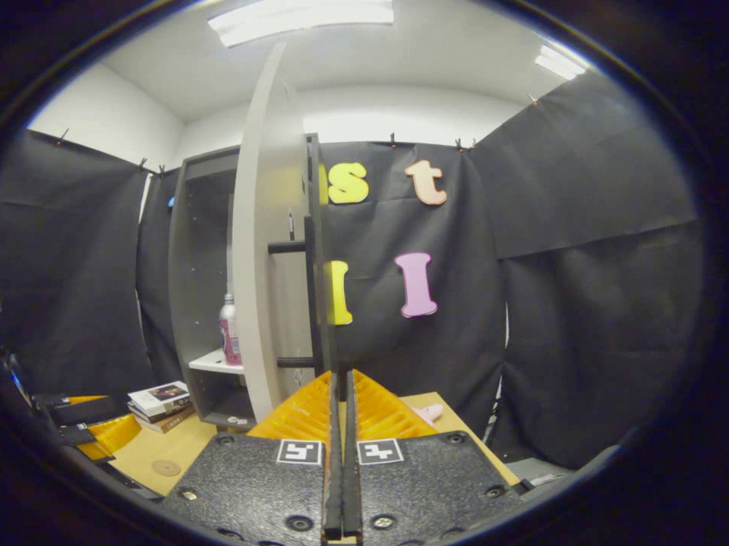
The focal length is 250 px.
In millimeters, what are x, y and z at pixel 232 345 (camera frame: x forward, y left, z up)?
(436, 273, -173)

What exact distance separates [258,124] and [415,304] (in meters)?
0.922

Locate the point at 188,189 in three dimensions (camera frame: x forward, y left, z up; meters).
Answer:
(0.486, 0.457, 0.258)

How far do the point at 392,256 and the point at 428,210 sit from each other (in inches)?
11.45

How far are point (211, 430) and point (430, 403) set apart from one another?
78.7cm

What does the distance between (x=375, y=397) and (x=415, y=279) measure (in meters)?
0.897

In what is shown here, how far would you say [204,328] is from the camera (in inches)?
21.13

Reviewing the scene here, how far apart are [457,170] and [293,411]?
4.008ft

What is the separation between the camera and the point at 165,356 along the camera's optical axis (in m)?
0.807

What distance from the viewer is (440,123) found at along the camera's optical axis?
45.79 inches

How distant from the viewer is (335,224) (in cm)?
98.8

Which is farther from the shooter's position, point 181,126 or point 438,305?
point 181,126

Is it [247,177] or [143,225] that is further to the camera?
[143,225]

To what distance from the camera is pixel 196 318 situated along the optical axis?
511 mm

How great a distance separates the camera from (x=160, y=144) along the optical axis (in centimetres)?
104.3

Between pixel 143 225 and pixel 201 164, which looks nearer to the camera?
pixel 201 164

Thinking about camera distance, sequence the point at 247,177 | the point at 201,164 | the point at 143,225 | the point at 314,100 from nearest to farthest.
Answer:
1. the point at 247,177
2. the point at 201,164
3. the point at 143,225
4. the point at 314,100

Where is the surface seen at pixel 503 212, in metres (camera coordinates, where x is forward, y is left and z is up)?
(0.894, -0.602, 0.292)

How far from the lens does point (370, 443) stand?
65 mm

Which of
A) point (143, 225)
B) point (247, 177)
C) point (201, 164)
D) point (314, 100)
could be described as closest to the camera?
point (247, 177)

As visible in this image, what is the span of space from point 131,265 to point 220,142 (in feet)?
3.735

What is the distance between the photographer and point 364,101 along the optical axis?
3.772ft

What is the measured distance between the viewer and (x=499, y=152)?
32.98 inches
